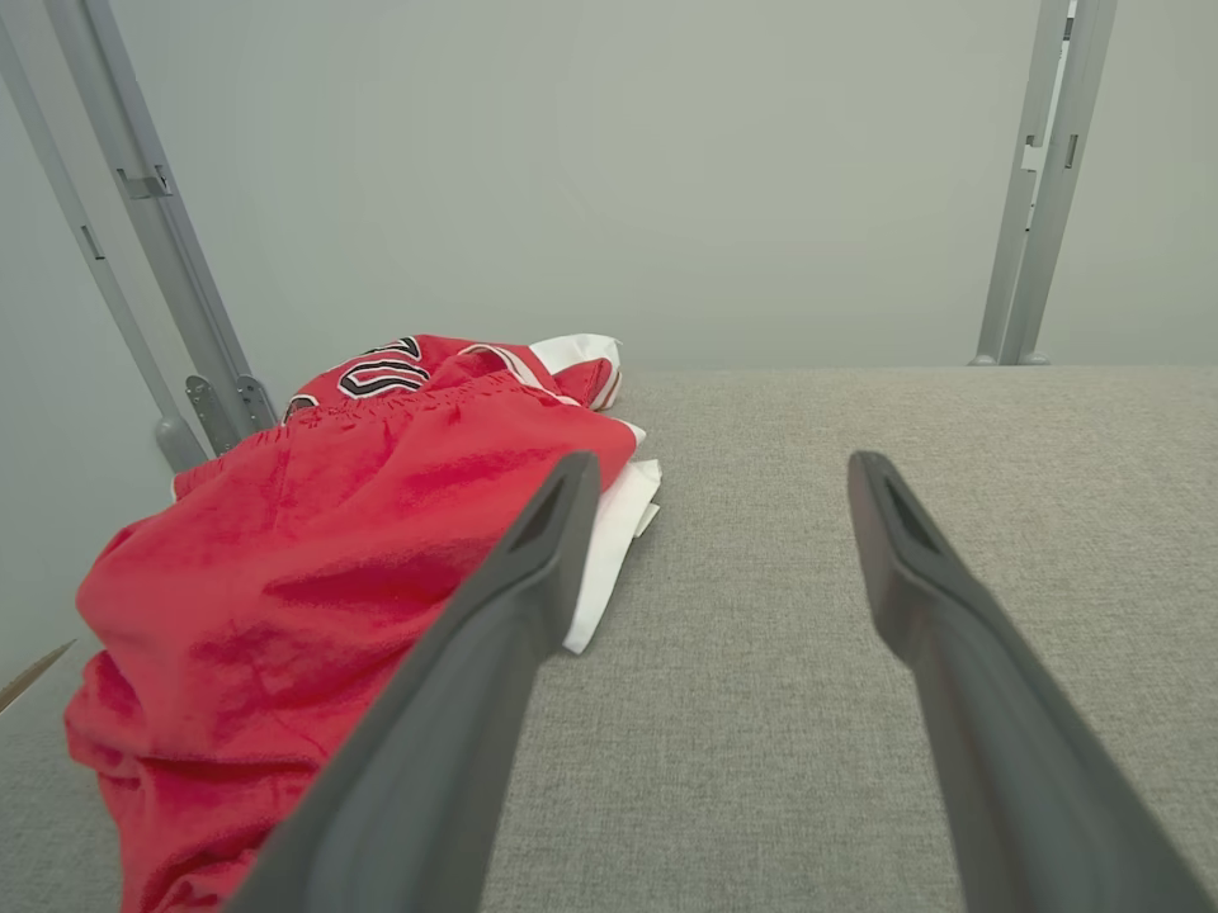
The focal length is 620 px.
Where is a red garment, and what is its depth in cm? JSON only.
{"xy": [261, 597], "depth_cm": 17.2}
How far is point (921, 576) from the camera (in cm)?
7.9
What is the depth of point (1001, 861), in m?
0.055
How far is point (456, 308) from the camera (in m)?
0.771
